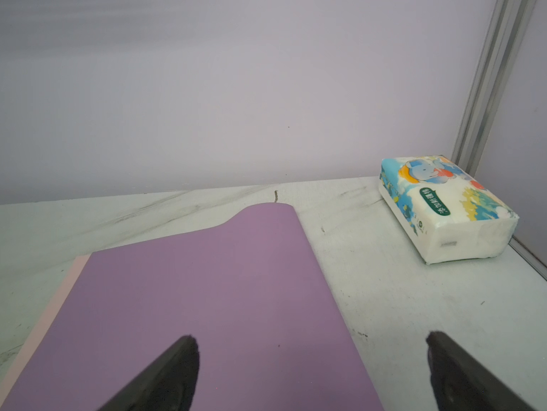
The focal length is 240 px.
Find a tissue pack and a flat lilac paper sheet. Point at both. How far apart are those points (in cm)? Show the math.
Tissue pack: at (449, 208), depth ≈ 23.4 cm
Flat lilac paper sheet: at (212, 297), depth ≈ 23.5 cm
Offset in the image plane ≈ 24.5 cm
Depth offset = 23.5 − 23.4 = 0.1 cm
Straight-line distance = √(offset in the image plane² + depth offset²) = √(24.5² + 0.1²) = 24.5 cm
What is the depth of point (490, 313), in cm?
21.3
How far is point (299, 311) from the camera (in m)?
0.220
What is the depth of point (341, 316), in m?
0.215
